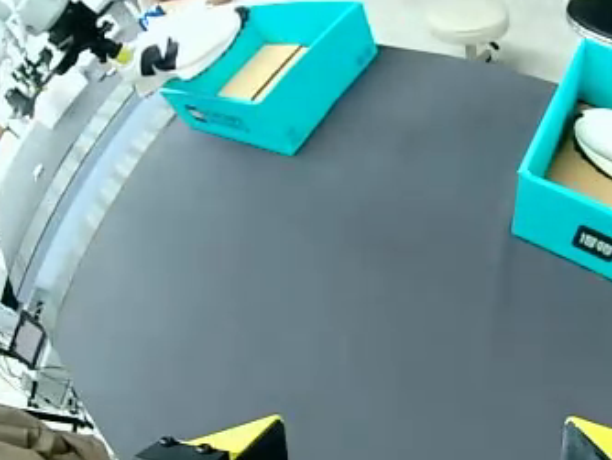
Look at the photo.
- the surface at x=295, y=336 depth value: 534 millimeters
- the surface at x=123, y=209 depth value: 891 millimeters
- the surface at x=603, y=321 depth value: 357 millimeters
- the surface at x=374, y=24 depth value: 2126 millimeters
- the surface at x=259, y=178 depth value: 709 millimeters
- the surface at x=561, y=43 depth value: 1533 millimeters
